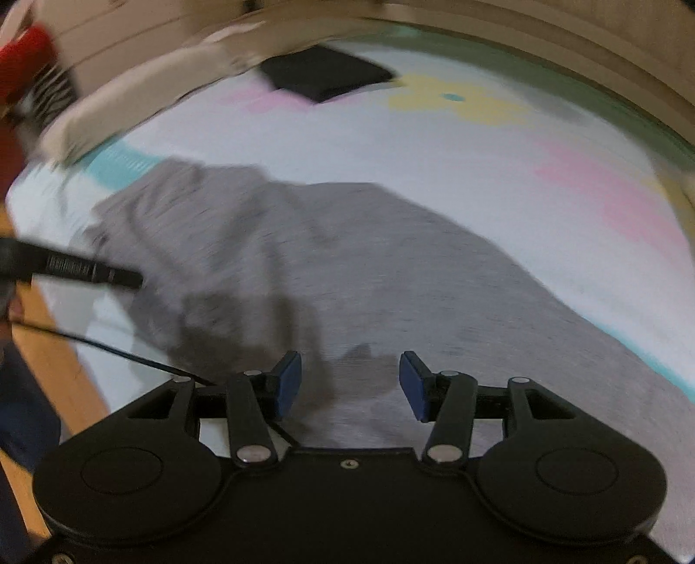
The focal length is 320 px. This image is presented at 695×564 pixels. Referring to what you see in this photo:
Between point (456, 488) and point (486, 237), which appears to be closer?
point (456, 488)

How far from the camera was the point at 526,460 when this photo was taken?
2.01 inches

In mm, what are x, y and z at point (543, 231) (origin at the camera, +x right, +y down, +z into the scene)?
(232, -75, 341)

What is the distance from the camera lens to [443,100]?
57.7 cm

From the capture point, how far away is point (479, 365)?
236mm

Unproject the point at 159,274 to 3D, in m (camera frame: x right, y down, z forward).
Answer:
(-0.194, -0.018, 0.281)

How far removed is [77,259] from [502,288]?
1.170ft

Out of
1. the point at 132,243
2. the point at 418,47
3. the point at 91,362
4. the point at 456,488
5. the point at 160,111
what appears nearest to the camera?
the point at 456,488

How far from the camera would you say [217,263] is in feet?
0.972

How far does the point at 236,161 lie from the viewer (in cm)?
41.9

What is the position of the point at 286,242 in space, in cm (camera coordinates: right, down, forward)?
(-6.7, -5.0, 31.6)

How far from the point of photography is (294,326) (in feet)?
0.835

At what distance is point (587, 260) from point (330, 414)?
34.1cm

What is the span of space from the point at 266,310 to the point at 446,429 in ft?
0.717

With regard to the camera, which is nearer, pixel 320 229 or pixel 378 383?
pixel 378 383

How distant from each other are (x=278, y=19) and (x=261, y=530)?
1.196 metres

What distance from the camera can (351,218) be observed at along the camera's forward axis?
336 millimetres

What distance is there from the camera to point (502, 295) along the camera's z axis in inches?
10.99

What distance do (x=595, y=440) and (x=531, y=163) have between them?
51.9 cm

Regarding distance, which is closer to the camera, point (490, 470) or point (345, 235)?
point (490, 470)

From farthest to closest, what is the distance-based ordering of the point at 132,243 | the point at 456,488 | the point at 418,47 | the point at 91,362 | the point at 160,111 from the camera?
the point at 418,47 → the point at 160,111 → the point at 132,243 → the point at 91,362 → the point at 456,488

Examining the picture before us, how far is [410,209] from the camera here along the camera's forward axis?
1.148ft

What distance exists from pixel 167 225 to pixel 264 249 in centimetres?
14.0
